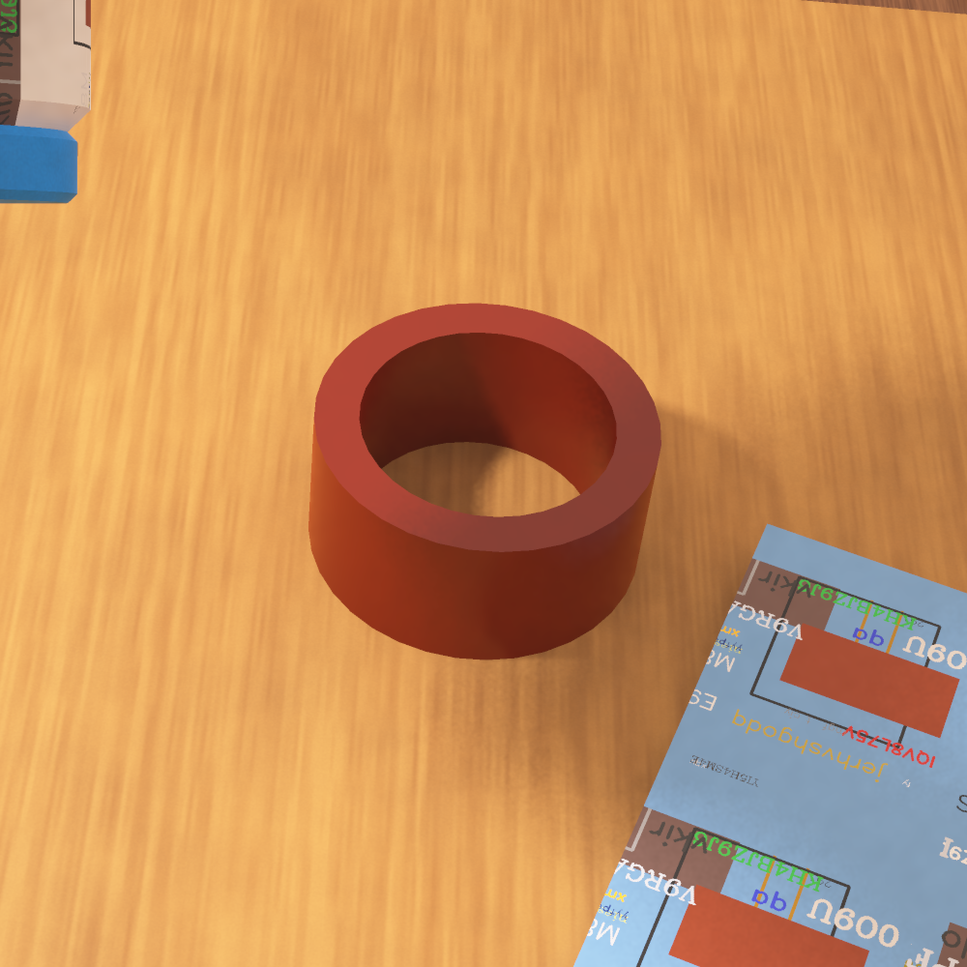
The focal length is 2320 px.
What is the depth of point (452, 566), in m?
0.65
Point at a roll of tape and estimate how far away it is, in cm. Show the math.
Location: (496, 400)
Edges: (441, 655), (511, 307)
Size in the image = √((511 - 441)² + (655 - 307)²) = 355 px
True size ≈ 11.2 cm
Distance from the camera = focal length × true size / size in the image = 2320 × 11.2 / 355 = 73.2 cm
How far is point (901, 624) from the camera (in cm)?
68.9
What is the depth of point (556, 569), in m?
0.66
